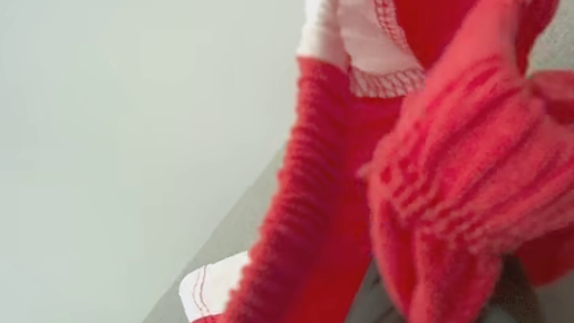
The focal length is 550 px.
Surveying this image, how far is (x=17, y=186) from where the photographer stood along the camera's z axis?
58.2 cm

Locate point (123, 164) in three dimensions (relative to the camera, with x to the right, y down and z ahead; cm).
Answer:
(-15.2, 0.3, 58.1)

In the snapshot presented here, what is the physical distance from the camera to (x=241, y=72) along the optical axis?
21.48 inches

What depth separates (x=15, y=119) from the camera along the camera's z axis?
1.805 ft

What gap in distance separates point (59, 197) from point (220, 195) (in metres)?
0.146

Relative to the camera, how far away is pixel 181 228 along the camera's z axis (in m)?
0.622

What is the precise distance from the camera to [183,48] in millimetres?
531

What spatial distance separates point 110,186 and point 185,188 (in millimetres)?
68

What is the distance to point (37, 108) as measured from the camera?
547 millimetres

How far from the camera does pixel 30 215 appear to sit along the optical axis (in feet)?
1.962

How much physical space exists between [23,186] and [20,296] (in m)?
0.134

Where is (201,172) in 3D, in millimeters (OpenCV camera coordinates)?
(-82, 11, 593)

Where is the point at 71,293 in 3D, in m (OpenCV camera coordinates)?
(-0.219, 0.139, 0.647)

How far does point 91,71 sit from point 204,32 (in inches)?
4.04

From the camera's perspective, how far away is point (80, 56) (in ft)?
1.732

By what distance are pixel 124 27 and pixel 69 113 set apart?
0.315 ft

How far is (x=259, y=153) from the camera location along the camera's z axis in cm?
58.8
